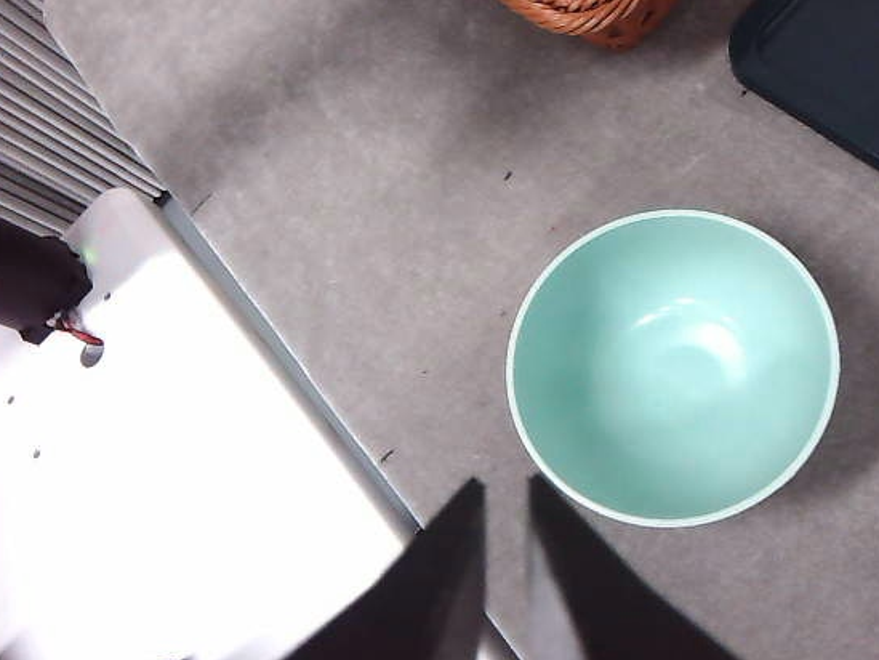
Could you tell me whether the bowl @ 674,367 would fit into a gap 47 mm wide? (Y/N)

N

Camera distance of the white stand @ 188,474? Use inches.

about 15.7 in

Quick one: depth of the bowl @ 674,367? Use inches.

about 12.5 in

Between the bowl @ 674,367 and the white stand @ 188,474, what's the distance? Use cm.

about 26.9 cm

